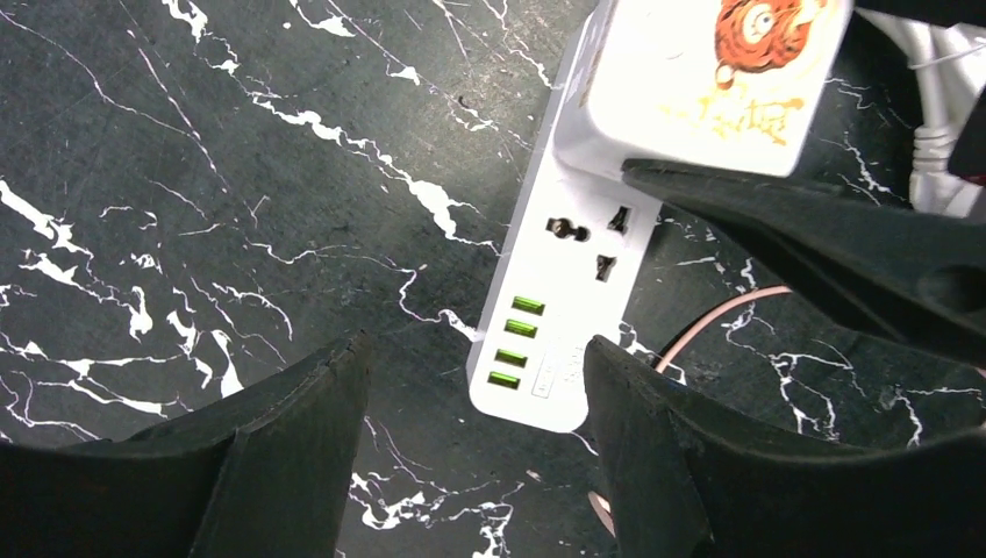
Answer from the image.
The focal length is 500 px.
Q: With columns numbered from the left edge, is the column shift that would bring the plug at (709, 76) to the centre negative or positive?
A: Negative
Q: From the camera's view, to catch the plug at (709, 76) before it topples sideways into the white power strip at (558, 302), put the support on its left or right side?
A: Left
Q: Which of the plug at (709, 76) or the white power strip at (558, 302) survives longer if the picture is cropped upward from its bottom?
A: The plug
